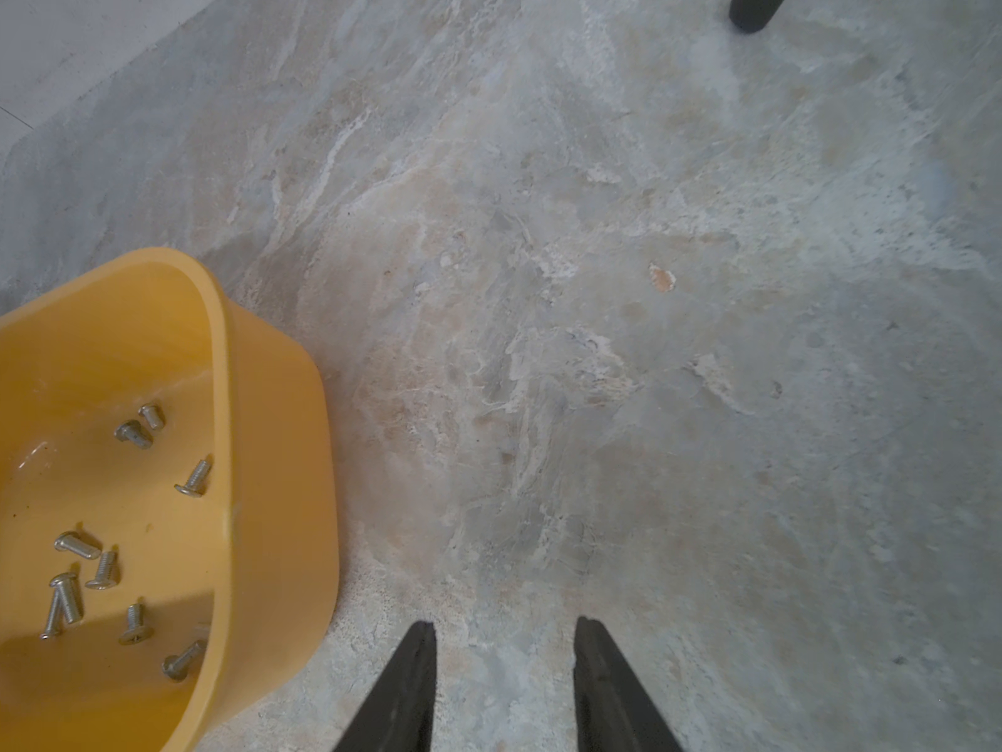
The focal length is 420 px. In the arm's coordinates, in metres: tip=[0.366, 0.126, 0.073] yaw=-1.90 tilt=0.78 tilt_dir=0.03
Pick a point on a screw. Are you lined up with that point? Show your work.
Screw: pixel (190, 489)
Going straight down, the gripper lands at: (562, 595)
Error right in the picture ≈ -0.177 m
Error up in the picture ≈ 0.036 m
Picture right, in the arm's axes = (cos(yaw), sin(yaw)) = (cos(-1.90), sin(-1.90)) = (-0.323, -0.946)
Picture up, in the arm's axes = (-sin(yaw), cos(yaw)) = (0.946, -0.323)
Move = error right × picture right + error up × picture up = -0.177 × (-0.323, -0.946) + 0.036 × (0.946, -0.323) = (0.091, 0.156) m
Goal = tip + move = (0.366, 0.126) + (0.091, 0.156) = (0.457, 0.282) m
Length of the move = √(0.091² + 0.156²) = 0.181 m
Lined up (within 0.02 m)? 0.181 ≥ 0.02, so no
